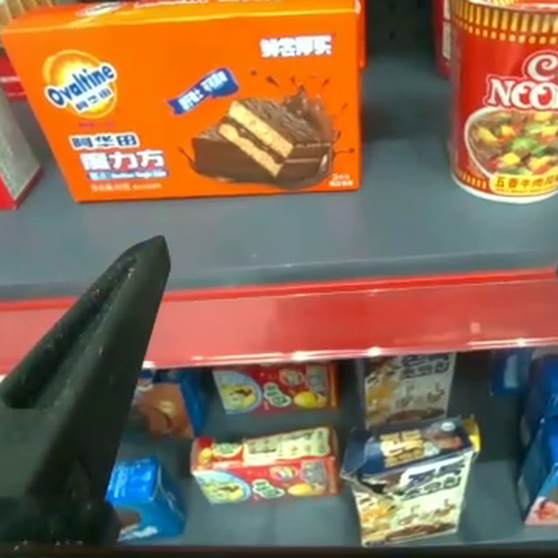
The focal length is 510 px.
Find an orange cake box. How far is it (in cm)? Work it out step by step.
Position in the image: (191, 101)
Endpoints: (32, 103), (359, 93)
Size in the image = sqrt((359 - 32)^2 + (103 - 93)^2) = 327 px
Physical size: about 16.2 cm
Distance from the camera = focal length * physical size / size in the image = 510 * 16.2 / 327 = 25.3 cm
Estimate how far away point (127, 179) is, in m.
0.279
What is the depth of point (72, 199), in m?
0.295
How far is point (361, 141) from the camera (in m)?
0.324
